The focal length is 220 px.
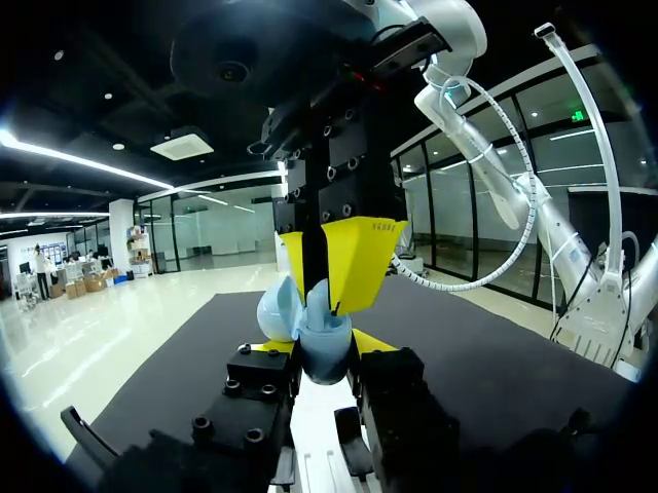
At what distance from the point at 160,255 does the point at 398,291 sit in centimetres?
582.6

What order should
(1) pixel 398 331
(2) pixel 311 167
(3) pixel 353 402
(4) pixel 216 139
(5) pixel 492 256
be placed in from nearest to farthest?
(2) pixel 311 167, (3) pixel 353 402, (1) pixel 398 331, (5) pixel 492 256, (4) pixel 216 139

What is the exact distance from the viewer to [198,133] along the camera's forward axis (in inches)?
93.56

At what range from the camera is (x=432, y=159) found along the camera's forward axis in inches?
124.43

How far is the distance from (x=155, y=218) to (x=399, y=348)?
6172 mm

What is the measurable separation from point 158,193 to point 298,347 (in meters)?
6.20

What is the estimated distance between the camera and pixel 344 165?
71 millimetres

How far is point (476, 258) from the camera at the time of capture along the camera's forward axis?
8.173ft

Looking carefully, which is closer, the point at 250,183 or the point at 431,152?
the point at 431,152

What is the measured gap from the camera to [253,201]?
4658 mm

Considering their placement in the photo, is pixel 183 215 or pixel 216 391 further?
pixel 183 215

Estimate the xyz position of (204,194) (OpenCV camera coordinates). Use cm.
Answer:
(-308.1, -133.8, 445.5)

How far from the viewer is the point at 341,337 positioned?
86 millimetres

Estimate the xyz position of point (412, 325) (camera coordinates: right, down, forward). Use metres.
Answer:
(0.156, 0.145, 0.380)

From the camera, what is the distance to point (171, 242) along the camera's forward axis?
4.32m

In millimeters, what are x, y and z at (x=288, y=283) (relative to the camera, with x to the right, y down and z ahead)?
(-20, 16, 99)

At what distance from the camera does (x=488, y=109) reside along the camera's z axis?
1694 mm

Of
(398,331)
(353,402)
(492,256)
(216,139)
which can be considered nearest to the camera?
(353,402)

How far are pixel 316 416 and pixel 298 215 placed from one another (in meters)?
0.21

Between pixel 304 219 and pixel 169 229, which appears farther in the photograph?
pixel 169 229

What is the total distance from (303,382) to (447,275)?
3.24 metres

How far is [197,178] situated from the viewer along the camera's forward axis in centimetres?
426.5

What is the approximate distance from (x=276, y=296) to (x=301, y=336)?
0.02m
